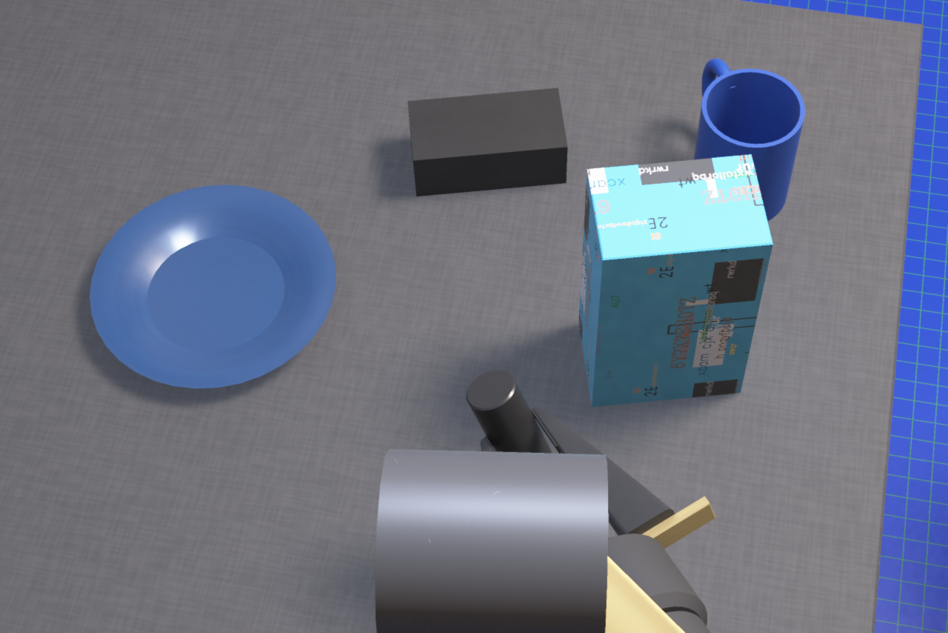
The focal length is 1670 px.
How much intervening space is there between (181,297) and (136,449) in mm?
117

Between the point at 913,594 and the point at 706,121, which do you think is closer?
the point at 706,121

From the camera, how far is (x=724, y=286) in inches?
38.81

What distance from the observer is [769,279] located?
3.750 ft

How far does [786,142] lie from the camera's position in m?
1.099

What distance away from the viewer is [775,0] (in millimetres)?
2141

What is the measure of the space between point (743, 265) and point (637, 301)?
0.066 m

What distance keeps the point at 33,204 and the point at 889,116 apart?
62.0 cm

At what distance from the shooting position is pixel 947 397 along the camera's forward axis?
1.816 metres

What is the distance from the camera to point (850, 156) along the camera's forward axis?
3.935ft

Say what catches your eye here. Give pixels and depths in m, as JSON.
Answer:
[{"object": "plate", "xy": [212, 286], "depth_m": 1.145}, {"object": "block", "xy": [488, 141], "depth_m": 1.161}]

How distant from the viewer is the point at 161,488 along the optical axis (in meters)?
1.065

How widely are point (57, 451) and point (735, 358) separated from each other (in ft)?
1.441

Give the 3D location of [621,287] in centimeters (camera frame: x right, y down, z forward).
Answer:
(8.6, -1.7, 97.6)

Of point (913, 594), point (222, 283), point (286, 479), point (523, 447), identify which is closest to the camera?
point (523, 447)

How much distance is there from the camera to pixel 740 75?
3.711ft

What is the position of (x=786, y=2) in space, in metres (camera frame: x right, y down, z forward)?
(0.399, -0.400, 2.138)

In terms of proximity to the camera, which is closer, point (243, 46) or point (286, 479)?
point (286, 479)
